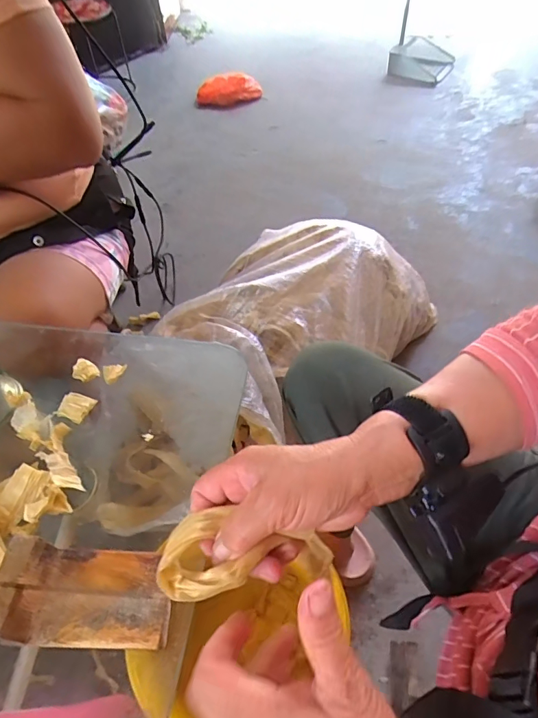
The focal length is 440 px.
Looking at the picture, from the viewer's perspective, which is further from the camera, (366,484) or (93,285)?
(93,285)

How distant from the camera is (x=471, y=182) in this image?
1455mm

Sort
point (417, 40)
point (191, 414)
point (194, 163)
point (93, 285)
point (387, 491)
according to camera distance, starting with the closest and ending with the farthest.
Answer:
point (387, 491) → point (191, 414) → point (93, 285) → point (194, 163) → point (417, 40)

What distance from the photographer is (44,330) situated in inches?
19.80

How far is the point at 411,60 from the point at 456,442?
215.4 cm

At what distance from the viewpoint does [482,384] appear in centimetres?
29.8

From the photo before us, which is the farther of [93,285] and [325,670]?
[93,285]

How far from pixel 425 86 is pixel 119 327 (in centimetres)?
168.3

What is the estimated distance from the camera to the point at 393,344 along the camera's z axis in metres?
0.922

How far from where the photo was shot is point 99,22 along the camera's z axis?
1623mm

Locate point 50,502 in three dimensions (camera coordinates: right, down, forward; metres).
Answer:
(-0.179, 0.118, 0.364)

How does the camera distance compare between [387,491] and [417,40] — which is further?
[417,40]

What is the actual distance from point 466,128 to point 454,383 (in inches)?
69.83

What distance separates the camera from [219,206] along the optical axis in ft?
4.511

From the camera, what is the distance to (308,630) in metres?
0.216

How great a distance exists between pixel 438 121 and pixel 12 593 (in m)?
1.983

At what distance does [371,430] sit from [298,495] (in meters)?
0.064

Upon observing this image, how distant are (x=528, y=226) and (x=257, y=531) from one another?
1.402m

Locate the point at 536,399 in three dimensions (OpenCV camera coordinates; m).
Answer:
(0.180, 0.027, 0.299)

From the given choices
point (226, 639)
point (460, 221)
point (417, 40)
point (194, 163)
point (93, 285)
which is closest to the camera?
point (226, 639)

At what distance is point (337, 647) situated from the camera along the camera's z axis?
215mm

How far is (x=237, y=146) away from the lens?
1479 mm

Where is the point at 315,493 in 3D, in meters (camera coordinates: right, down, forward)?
(0.027, 0.077, 0.255)
